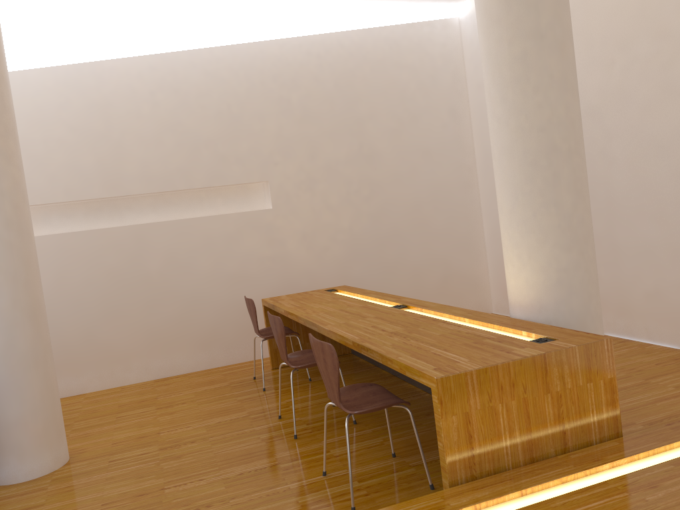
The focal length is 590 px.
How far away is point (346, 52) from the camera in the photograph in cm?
574

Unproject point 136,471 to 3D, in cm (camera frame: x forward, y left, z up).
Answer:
(313, 108, -115)

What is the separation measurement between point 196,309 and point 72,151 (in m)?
1.71

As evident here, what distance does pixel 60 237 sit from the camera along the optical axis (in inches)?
196

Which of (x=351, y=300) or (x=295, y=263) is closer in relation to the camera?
(x=351, y=300)

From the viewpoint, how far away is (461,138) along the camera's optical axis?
6.15 m

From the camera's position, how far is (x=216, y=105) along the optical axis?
5359mm

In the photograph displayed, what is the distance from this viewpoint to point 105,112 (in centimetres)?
506

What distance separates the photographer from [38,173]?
4.91m

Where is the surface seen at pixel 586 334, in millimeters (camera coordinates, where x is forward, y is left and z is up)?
(2346, -980, -316)

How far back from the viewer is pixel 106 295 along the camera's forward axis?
16.7 feet

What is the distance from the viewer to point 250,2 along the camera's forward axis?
5283 millimetres

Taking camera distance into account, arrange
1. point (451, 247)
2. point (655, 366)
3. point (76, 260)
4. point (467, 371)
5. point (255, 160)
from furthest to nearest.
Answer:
1. point (451, 247)
2. point (255, 160)
3. point (76, 260)
4. point (655, 366)
5. point (467, 371)

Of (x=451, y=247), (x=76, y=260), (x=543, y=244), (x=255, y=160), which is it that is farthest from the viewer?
(x=451, y=247)

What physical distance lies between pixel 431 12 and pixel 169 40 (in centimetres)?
270

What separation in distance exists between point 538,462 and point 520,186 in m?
1.24

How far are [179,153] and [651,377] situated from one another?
4.08m

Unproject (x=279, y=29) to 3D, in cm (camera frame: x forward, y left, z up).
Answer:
(565, 58, 216)

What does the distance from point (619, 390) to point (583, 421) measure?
4.66ft

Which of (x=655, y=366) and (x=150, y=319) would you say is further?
(x=150, y=319)

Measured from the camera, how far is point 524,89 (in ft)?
8.78

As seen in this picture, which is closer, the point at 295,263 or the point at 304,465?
the point at 304,465

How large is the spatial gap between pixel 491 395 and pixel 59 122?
4.38 metres
